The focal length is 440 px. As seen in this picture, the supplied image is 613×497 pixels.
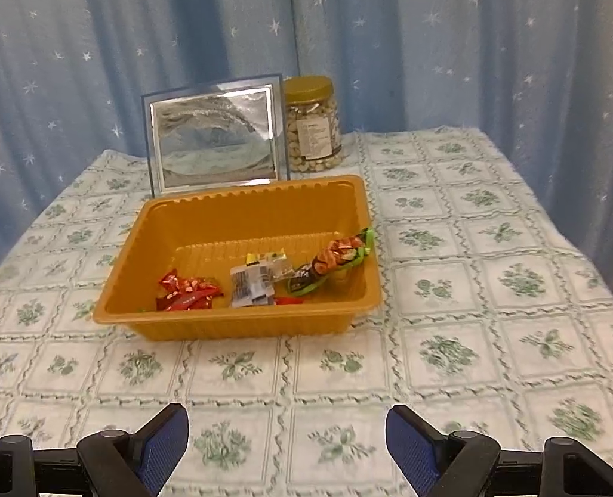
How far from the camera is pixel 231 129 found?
628 mm

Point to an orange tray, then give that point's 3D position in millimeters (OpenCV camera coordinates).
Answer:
[145, 228], at (-192, -27, 514)

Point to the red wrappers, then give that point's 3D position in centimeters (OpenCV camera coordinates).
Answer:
(184, 292), at (-13.2, 4.6, 47.1)

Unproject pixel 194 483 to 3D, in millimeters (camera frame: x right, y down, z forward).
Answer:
(-88, 184, 309)

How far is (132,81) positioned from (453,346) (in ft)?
2.523

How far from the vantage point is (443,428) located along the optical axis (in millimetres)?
326

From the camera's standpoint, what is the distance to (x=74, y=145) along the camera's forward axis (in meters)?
0.884

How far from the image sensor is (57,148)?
0.887 m

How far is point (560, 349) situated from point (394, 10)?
657 millimetres

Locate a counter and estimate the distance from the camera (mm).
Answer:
[468,311], 424 mm

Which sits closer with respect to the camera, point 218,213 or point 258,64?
point 218,213

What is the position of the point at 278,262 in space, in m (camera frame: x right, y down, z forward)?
(-0.030, 0.015, 0.485)

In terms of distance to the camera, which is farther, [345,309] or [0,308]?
[0,308]

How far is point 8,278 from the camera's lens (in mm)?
573

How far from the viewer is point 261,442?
1.103 feet

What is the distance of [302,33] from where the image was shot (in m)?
0.742

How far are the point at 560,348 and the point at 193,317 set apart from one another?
34.4 centimetres

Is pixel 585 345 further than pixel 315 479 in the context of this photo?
Yes

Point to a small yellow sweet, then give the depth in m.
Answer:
[266,259], 0.501 m

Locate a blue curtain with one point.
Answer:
(50, 43)

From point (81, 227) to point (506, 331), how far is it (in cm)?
62.9

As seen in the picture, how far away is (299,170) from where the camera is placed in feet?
2.313

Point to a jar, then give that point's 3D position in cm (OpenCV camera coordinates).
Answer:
(313, 130), at (1.1, -18.2, 66.8)
